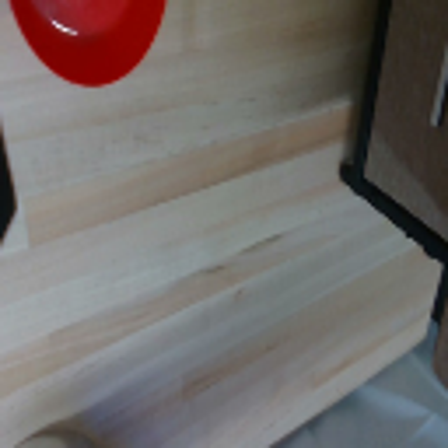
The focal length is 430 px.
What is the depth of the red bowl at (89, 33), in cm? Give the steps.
True size: about 8.3 cm
Opposite edges: (29, 43), (148, 43)
Size in pixels = 148 - 29 = 119 px
Depth = focal length * true size / size in pixels = 430 * 8.3 / 119 = 30.0 cm
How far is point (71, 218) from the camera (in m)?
0.380
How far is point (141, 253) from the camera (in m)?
0.428
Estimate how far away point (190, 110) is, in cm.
41.0
